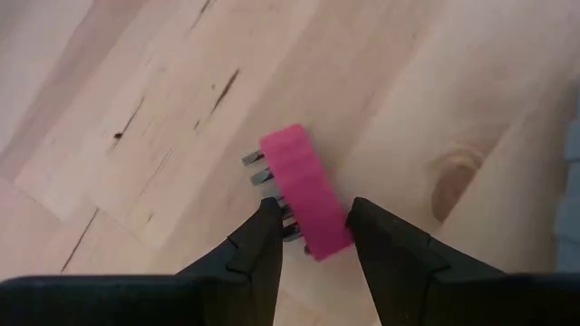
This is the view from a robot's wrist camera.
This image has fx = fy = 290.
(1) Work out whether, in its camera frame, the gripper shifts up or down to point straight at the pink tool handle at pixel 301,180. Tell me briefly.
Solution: It has to go up to point at the pink tool handle at pixel 301,180.
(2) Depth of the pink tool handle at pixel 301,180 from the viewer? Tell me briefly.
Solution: 0.101 m or so.
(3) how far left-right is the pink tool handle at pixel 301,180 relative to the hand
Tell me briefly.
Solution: Just about 0.007 m left.
